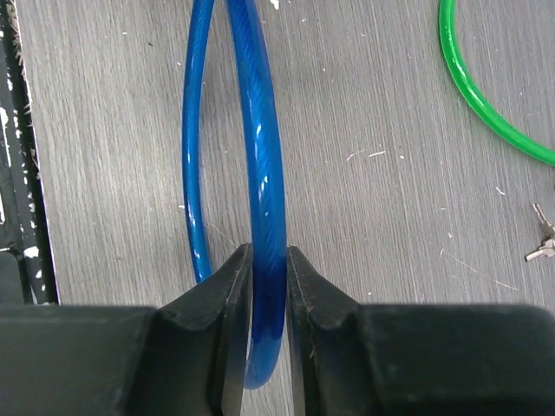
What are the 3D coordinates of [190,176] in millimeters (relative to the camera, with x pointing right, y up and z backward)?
(-60, 26, -247)

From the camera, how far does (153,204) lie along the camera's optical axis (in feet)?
0.845

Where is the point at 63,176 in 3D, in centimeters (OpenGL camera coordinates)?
(-15.1, 2.6, -24.4)

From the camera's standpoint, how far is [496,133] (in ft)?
1.048

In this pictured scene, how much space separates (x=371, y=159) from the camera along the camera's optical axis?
0.299 meters

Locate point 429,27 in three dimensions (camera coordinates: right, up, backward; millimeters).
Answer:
(147, 173, -315)

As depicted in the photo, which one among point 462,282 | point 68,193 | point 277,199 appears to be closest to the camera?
point 277,199

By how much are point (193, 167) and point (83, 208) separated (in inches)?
3.37

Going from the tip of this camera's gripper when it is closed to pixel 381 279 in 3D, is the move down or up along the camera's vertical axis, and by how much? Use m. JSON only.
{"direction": "down", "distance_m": 0.042}

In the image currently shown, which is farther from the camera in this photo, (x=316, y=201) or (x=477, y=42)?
(x=477, y=42)

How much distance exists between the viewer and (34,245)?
0.782ft

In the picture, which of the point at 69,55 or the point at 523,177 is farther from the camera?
the point at 523,177

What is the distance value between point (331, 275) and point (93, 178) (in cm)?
20.2

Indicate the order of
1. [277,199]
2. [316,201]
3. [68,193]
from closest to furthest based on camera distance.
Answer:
[277,199], [68,193], [316,201]

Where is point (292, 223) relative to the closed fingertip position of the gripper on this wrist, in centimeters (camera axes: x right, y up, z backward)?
(1.9, 0.9, -13.2)

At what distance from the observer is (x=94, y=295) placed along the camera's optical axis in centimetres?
24.7

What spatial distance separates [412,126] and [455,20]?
11.6 cm

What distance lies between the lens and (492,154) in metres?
0.329

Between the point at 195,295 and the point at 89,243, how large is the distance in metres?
0.194

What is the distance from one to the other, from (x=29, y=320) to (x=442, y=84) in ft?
1.189

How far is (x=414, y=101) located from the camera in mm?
310

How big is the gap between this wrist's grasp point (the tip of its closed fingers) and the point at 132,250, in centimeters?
14.7

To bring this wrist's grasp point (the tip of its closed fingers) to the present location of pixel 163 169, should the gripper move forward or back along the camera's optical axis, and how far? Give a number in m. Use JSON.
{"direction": "forward", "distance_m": 0.110}

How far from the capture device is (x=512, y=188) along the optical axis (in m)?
0.333

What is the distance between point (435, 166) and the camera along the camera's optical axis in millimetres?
314

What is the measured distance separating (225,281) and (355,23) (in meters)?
0.285
